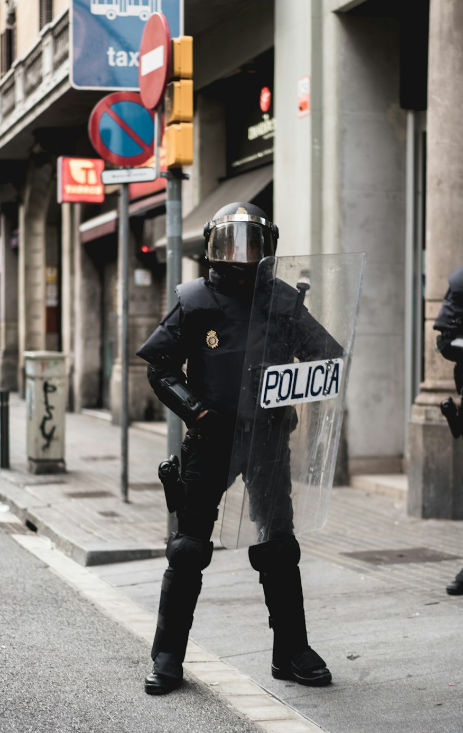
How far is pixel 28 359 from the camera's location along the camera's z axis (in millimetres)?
11755

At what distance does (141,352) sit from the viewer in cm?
451

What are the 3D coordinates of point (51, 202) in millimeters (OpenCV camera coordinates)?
(-3697, -3371, 23969)

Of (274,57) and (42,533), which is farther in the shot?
(274,57)

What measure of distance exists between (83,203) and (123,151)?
31.9ft

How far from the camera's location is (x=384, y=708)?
4.32 m

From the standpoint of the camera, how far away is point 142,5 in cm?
851

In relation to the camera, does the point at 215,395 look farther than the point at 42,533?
No

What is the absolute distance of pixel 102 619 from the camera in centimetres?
580

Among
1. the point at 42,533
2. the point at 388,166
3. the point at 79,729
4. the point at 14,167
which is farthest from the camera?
the point at 14,167

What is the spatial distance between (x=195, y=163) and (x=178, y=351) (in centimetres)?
1035

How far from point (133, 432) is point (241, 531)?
12009 millimetres

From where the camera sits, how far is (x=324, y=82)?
35.7ft

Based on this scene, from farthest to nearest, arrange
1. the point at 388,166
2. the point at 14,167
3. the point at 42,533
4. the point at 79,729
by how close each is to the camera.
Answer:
the point at 14,167 → the point at 388,166 → the point at 42,533 → the point at 79,729

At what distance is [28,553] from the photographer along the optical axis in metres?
7.69

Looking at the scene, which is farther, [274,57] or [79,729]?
[274,57]

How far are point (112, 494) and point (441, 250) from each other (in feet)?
11.7

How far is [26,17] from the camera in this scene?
24516mm

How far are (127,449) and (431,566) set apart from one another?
3.01m

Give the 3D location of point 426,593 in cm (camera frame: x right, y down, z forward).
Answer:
(105, 123, 627)

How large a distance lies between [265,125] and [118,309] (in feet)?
22.5

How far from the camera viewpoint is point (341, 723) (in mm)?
4160

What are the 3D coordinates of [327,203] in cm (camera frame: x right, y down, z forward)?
(89, -151, 1079)
